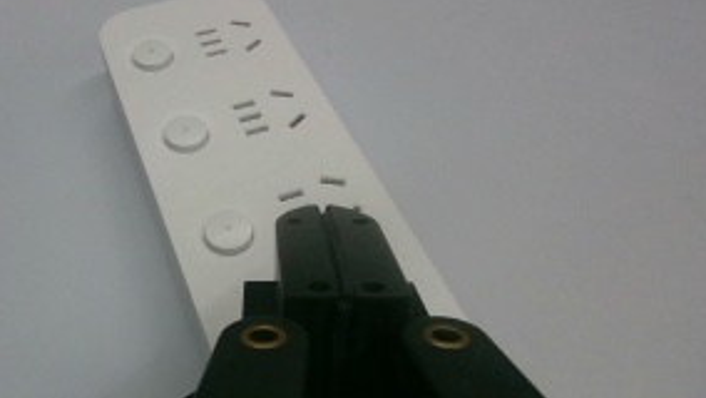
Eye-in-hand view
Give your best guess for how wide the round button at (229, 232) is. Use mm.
Best guess: 15 millimeters.
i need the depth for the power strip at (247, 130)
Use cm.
About 18.2 centimeters.
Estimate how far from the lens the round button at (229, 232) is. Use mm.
Approximately 159 millimeters.
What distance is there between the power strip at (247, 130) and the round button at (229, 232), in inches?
Estimated: 1.7 inches.
